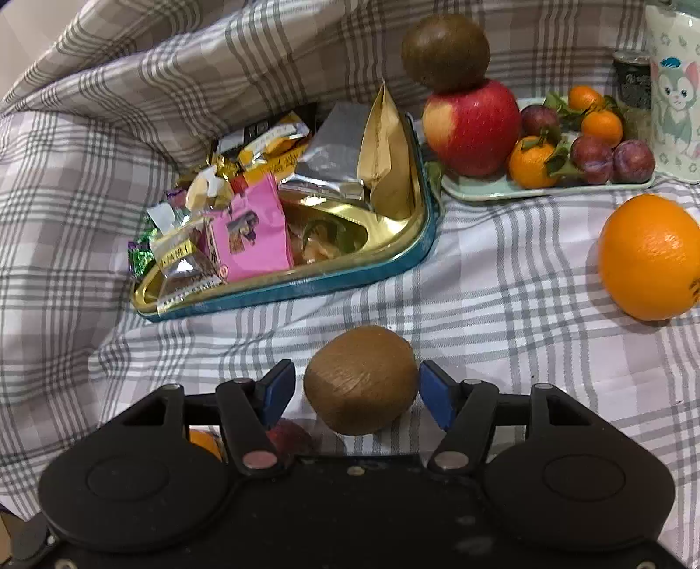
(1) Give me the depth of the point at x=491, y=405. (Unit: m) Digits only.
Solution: 0.077
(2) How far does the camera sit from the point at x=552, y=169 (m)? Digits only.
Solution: 0.180
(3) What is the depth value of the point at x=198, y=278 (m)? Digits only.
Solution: 0.240
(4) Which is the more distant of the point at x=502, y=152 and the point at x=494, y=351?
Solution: point at x=502, y=152
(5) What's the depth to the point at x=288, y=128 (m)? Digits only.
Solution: 0.294
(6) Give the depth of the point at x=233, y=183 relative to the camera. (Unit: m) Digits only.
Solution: 0.264
